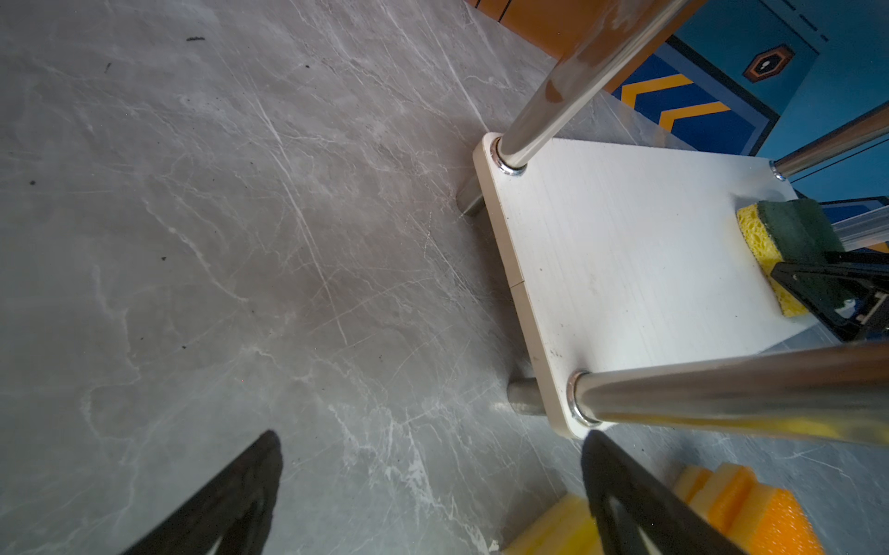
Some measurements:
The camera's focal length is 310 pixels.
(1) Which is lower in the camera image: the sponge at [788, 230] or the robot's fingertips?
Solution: the robot's fingertips
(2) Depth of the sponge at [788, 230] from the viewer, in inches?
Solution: 12.6
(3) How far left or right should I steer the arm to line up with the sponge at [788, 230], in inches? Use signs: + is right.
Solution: +14.3
